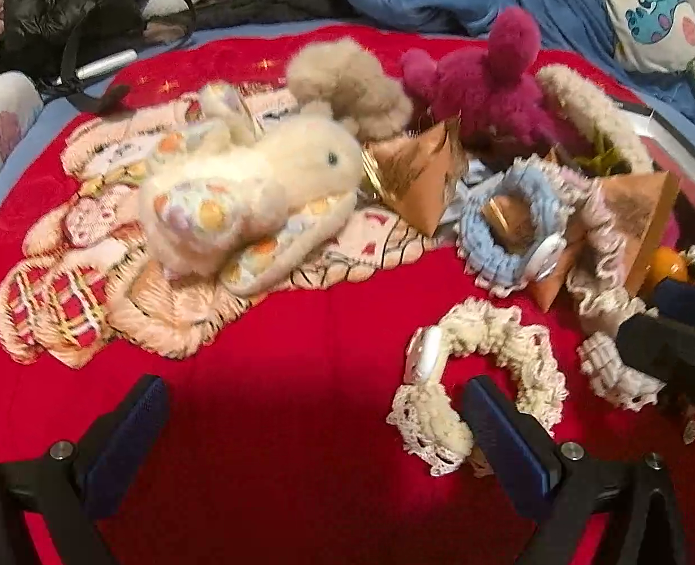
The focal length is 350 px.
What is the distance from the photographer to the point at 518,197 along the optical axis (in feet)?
0.47

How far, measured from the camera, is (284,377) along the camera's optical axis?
0.12 meters

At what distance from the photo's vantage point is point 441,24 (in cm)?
55.2

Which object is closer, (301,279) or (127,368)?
(127,368)

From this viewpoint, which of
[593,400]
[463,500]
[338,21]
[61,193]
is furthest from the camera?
[338,21]

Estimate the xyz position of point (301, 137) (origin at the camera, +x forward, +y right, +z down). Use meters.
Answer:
(0.143, -0.019, -0.064)

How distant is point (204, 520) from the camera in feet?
0.28

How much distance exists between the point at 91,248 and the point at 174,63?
35.2cm

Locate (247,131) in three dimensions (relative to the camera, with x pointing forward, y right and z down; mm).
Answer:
(142, -45, -69)

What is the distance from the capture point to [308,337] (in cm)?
13.3

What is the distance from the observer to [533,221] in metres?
0.13

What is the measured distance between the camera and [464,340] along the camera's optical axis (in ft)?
0.40

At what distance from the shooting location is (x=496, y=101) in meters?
0.19

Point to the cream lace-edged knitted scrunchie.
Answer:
[485,373]

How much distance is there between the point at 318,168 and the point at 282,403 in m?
0.10

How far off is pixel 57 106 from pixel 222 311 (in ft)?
1.69

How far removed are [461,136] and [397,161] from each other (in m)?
0.09

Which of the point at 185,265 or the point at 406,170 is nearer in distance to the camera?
the point at 185,265
